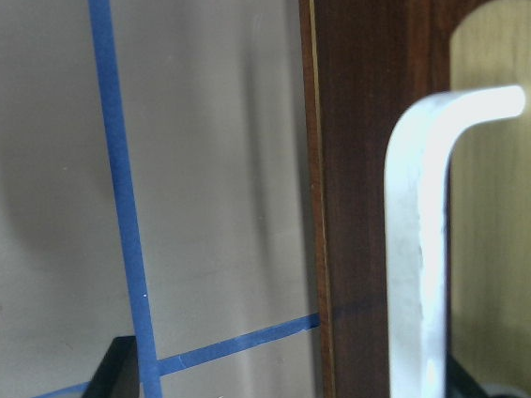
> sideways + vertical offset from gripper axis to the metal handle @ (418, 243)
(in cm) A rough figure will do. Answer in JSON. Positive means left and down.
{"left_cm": -4, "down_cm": -5}
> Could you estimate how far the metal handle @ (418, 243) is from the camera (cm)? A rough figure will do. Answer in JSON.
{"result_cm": 12}
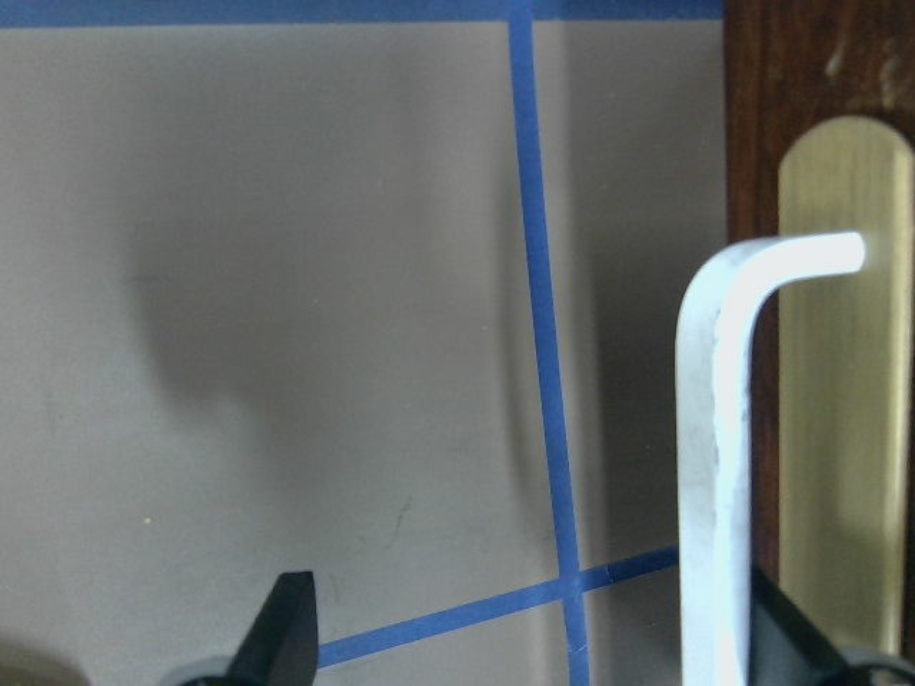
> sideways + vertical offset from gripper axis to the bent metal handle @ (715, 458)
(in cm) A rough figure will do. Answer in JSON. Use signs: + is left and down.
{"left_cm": -4, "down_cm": -4}
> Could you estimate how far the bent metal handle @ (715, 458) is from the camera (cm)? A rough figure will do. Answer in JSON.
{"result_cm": 13}
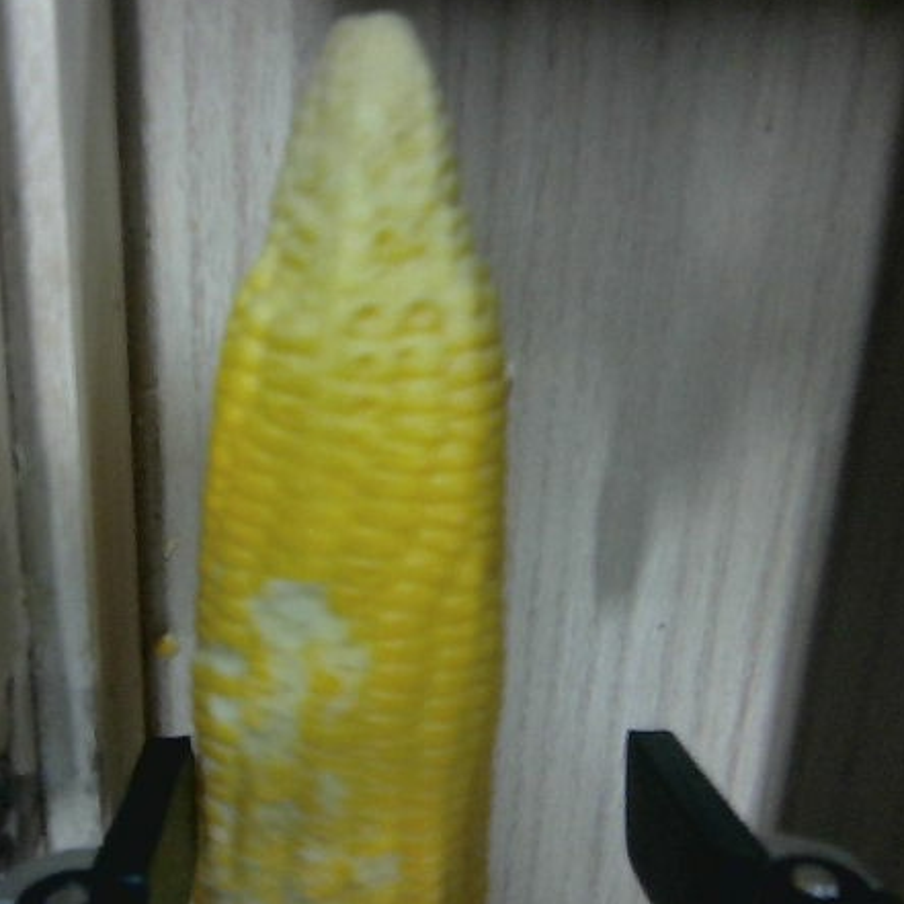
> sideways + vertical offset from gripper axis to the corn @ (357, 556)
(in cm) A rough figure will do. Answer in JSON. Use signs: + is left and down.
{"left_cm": 1, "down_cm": -5}
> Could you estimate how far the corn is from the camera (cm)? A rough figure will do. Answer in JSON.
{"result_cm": 12}
